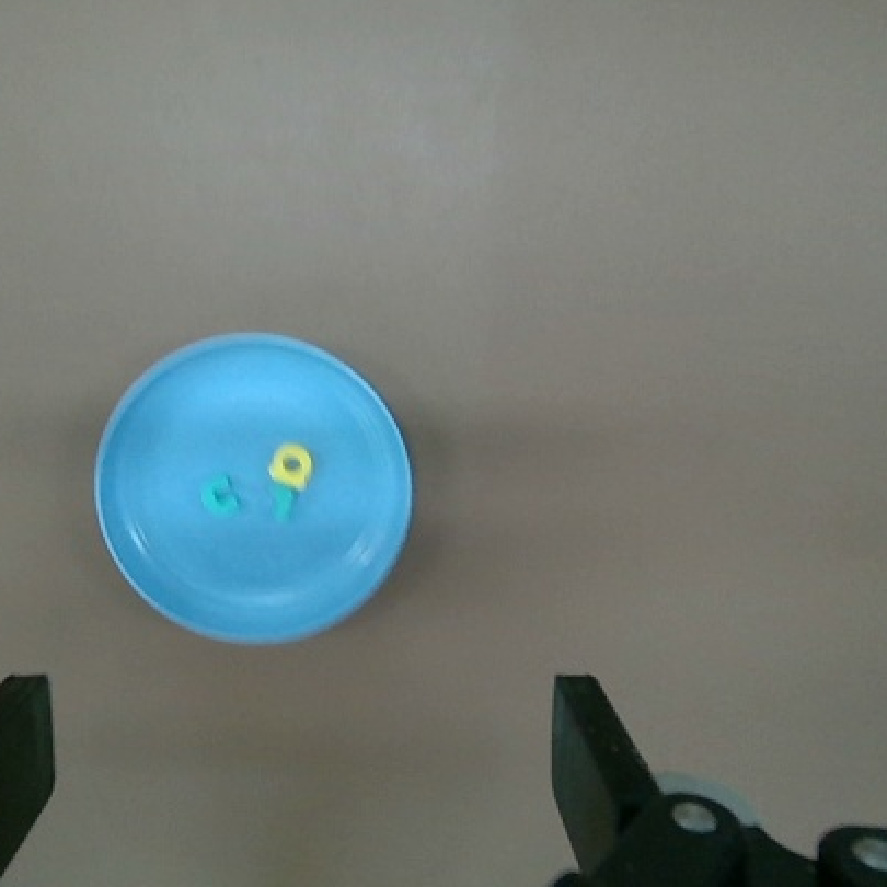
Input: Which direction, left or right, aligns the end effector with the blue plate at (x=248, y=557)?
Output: left
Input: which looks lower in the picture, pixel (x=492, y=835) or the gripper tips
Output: pixel (x=492, y=835)
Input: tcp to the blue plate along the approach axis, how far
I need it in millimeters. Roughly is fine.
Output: ~388mm
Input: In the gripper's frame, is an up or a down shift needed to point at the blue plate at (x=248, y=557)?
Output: down
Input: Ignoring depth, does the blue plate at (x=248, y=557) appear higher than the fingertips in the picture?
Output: yes
